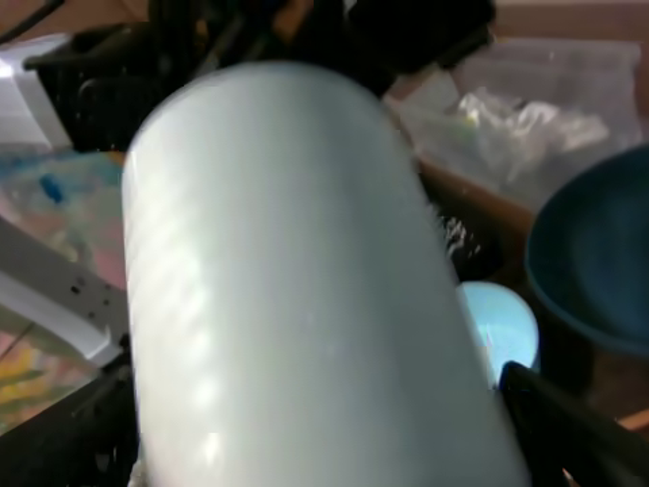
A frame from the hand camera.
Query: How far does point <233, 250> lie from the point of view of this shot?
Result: 7 centimeters
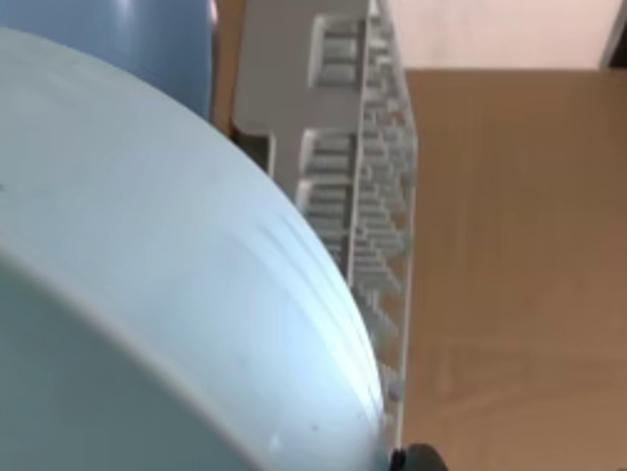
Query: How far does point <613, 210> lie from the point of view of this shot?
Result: 111 centimeters
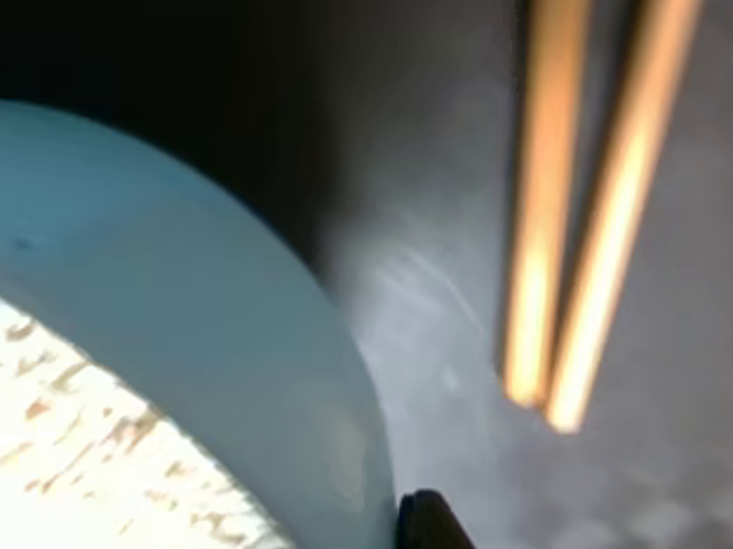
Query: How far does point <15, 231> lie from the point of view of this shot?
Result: 6 centimeters
